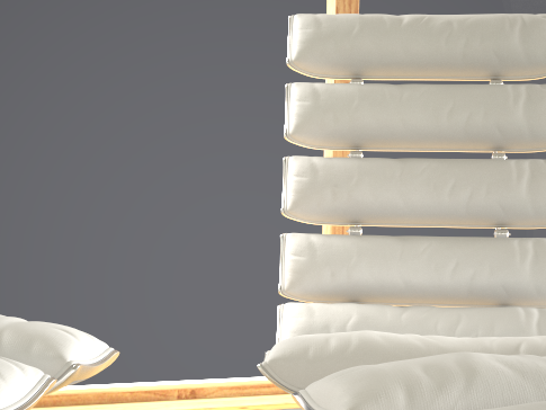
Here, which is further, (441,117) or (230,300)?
(230,300)

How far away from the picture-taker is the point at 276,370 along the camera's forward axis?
1.34 metres

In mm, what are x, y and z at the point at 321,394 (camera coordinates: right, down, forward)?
(43, 167, 873)

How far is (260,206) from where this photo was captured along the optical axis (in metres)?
3.01

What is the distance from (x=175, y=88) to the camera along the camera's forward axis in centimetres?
291

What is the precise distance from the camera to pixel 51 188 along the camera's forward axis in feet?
9.12

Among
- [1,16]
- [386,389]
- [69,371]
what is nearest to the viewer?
[386,389]

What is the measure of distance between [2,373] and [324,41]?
124 cm

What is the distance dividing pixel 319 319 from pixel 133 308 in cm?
119

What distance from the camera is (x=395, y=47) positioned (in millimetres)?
2016

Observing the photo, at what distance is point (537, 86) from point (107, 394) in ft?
4.97

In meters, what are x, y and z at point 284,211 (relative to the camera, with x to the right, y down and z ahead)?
(0.02, 0.01, 1.93)

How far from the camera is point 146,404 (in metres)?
2.81

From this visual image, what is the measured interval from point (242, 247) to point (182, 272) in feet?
0.65

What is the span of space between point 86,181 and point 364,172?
3.77ft

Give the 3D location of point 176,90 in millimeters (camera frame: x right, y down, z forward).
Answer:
(-282, -332, 2915)

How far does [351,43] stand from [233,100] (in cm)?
100

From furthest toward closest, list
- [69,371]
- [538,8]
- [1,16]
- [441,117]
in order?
1. [538,8]
2. [1,16]
3. [441,117]
4. [69,371]

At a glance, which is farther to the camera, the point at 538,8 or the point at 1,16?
the point at 538,8

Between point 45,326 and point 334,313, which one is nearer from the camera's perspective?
point 45,326

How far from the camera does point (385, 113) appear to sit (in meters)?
1.95

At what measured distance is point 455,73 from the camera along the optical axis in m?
2.05

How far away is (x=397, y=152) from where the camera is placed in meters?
3.19
